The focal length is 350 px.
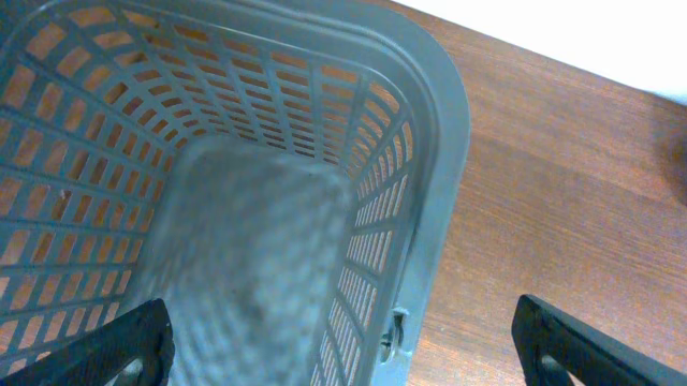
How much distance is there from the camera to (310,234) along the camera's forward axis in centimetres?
42.4

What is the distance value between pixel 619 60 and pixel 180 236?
61.5cm

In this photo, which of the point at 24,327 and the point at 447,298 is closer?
the point at 24,327

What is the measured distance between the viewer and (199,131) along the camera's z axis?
0.424 m

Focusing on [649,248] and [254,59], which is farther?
[649,248]

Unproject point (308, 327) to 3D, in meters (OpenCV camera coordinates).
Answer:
(-0.042, 0.156, 0.406)

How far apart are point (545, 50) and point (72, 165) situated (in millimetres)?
584

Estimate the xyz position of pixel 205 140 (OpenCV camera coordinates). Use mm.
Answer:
(-174, -66, 434)

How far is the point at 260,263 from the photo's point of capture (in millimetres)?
418

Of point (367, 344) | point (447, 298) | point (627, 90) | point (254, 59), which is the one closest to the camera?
point (367, 344)

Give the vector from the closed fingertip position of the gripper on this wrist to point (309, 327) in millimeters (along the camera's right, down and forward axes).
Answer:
(-40, 122, 311)

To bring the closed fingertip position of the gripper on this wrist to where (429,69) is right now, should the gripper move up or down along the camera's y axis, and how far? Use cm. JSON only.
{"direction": "up", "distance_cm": 9.9}

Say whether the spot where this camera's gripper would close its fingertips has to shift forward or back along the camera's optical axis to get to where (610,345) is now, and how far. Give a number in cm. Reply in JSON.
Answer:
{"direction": "back", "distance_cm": 2.6}

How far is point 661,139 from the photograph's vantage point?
0.482 metres

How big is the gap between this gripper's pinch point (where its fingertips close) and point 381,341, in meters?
0.085

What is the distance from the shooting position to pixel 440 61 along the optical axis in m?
0.182

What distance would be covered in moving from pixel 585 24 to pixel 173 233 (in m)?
0.573

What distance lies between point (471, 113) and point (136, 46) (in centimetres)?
40.3

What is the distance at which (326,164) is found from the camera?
1.407ft

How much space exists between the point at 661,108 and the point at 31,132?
0.730m

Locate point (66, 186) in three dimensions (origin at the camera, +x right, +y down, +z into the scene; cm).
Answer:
(-23.0, -0.7, 28.5)

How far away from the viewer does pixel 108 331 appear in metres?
0.073

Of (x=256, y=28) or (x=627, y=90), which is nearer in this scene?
(x=256, y=28)

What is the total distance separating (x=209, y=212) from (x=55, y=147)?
172 millimetres

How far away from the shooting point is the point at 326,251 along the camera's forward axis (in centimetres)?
42.1

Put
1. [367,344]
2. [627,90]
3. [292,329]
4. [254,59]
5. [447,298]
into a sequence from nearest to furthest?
[367,344] < [254,59] < [292,329] < [447,298] < [627,90]

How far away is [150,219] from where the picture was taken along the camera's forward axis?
41.3 centimetres
